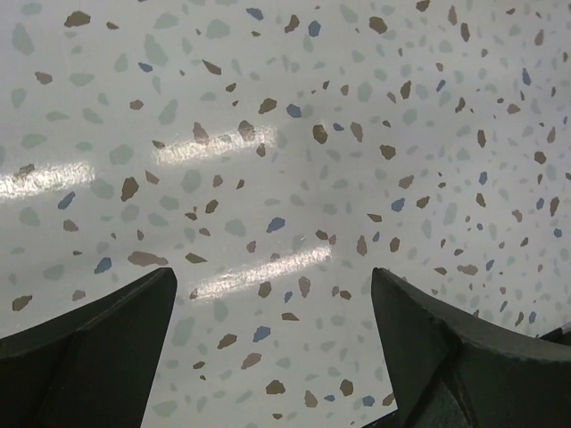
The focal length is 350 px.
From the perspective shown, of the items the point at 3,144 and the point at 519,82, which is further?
the point at 519,82

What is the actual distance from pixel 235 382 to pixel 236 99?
257 millimetres

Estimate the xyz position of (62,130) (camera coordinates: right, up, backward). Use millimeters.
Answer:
(-177, 66, -265)

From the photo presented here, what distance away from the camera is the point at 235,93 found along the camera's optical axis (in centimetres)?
30.6

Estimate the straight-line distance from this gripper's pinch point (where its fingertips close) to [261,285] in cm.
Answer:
18.0

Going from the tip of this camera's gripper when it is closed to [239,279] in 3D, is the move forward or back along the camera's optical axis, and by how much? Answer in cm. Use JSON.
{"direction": "forward", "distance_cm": 16.7}

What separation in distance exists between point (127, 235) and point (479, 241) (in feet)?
1.23

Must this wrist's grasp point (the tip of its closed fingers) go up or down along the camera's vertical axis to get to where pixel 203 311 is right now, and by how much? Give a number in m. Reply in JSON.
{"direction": "down", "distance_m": 0.059}

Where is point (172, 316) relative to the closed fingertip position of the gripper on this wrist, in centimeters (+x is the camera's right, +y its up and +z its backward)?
(-9.4, -6.1, -15.0)

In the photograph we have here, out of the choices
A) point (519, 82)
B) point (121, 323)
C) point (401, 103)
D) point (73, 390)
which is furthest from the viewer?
point (519, 82)

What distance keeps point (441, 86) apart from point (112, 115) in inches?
12.93

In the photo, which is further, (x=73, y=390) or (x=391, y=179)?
(x=391, y=179)

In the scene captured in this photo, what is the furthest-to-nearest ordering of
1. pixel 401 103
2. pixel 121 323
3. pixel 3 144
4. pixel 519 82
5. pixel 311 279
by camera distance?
pixel 519 82
pixel 401 103
pixel 311 279
pixel 3 144
pixel 121 323

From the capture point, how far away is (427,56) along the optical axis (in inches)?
14.55

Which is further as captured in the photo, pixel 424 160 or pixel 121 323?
pixel 424 160

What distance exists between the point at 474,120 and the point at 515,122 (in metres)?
0.06

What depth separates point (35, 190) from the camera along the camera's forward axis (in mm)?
261

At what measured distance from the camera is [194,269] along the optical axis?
0.30m

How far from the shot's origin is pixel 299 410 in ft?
1.12

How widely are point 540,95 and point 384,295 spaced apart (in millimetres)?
443

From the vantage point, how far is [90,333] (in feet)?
0.28

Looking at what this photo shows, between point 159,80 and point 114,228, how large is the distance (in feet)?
0.42

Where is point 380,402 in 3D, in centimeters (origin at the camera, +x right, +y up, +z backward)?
(9.6, -20.0, -37.1)

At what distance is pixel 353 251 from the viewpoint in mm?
352

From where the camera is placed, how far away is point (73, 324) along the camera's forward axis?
8.5 centimetres

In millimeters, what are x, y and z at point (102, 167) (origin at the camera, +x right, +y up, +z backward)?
(-151, 40, -275)

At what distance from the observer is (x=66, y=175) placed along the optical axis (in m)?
0.27
